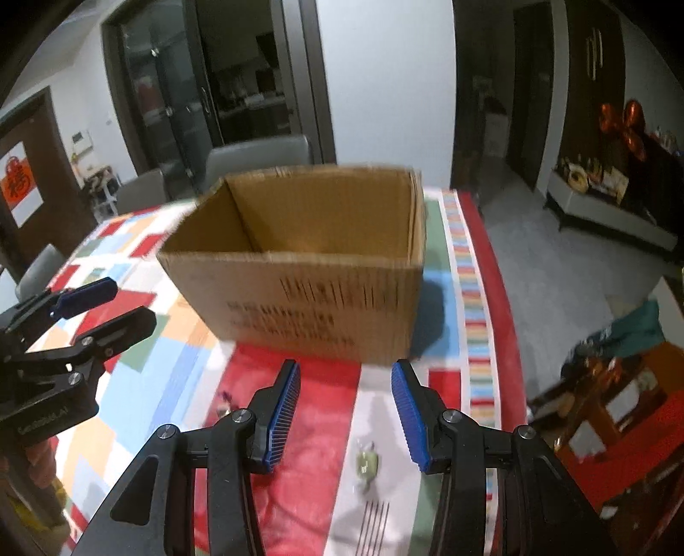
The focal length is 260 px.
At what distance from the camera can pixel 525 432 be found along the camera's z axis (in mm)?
66

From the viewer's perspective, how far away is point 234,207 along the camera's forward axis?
0.313 meters

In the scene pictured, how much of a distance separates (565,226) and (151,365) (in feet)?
8.383

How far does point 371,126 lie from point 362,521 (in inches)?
53.75

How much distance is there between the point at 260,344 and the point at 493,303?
293 millimetres

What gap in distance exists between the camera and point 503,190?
2018mm

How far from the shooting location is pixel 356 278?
0.541 feet

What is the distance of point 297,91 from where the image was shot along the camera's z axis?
1141 mm

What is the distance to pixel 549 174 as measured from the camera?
1.639 metres

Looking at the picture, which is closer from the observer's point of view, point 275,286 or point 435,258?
point 275,286

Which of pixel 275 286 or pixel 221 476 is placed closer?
pixel 221 476

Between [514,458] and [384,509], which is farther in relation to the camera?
[384,509]

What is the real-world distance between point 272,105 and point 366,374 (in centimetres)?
354.5

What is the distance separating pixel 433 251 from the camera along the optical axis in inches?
15.17

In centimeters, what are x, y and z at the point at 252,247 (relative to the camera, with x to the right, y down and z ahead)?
(-13.8, -7.0, 36.9)

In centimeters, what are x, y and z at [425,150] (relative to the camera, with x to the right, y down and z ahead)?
(39.3, -71.2, 112.2)

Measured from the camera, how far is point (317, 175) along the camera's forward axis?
26.6cm
